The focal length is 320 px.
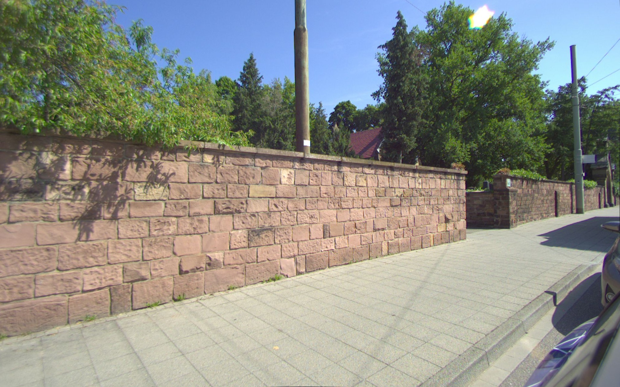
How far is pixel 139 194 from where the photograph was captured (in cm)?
373

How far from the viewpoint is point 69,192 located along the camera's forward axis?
3281 mm

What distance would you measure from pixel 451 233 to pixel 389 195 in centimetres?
293

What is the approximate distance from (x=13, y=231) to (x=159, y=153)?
1.52m

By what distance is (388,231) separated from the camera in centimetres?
682

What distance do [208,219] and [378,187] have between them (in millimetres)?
3698

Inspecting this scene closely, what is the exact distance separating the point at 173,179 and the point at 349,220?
333 centimetres

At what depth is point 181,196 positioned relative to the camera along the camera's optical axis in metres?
4.01

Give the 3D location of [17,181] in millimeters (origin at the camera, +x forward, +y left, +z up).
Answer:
(3015, 2714, 73)

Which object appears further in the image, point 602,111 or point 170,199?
point 602,111

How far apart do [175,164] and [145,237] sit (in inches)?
35.5

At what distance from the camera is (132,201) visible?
12.0 feet

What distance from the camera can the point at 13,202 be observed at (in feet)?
9.88

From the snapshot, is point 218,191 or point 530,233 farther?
point 530,233

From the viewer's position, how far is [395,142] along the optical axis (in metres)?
17.8

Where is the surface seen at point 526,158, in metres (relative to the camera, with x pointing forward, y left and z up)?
(26.80, -18.48, 2.55)

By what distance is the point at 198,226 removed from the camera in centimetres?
414

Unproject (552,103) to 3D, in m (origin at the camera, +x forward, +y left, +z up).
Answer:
(31.55, -24.27, 8.22)

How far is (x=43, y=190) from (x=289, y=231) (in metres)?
3.09

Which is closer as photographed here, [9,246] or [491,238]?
[9,246]

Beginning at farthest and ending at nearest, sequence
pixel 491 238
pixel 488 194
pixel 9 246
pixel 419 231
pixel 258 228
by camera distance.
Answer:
1. pixel 488 194
2. pixel 491 238
3. pixel 419 231
4. pixel 258 228
5. pixel 9 246

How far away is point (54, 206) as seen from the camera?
3.19 metres

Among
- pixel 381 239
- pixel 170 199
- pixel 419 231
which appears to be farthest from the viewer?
pixel 419 231
